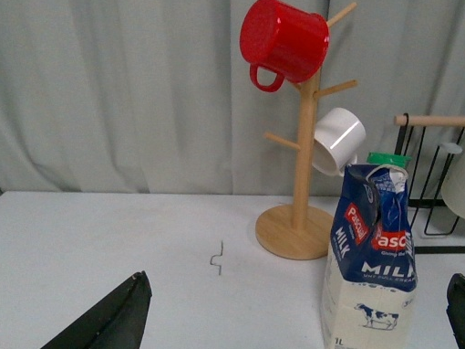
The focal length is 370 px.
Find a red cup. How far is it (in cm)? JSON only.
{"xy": [284, 40], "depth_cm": 34.9}
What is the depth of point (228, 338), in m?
0.380
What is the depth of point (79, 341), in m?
0.072
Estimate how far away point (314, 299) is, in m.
0.431
